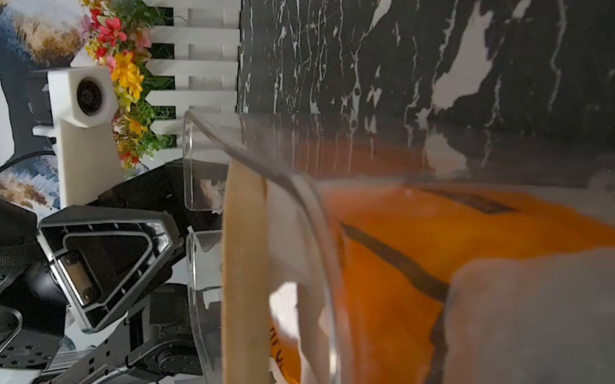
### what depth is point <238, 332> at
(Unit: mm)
72 millimetres

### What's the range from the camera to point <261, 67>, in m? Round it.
0.46 metres

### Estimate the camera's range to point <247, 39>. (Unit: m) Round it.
0.51 metres

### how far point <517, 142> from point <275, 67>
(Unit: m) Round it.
0.29 metres

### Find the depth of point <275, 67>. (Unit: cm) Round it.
41 centimetres

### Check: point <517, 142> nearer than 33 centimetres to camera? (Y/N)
Y

